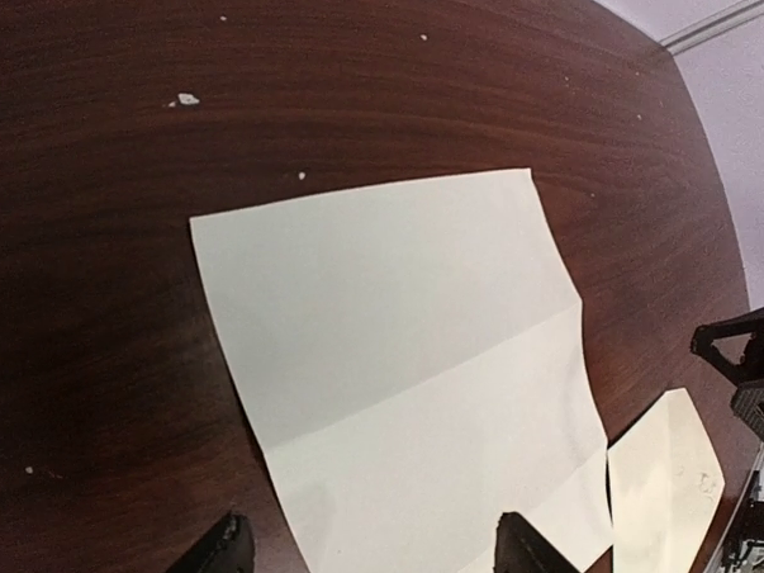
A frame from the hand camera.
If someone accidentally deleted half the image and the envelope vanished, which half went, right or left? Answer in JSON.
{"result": "right"}
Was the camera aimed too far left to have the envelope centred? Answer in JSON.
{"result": "yes"}
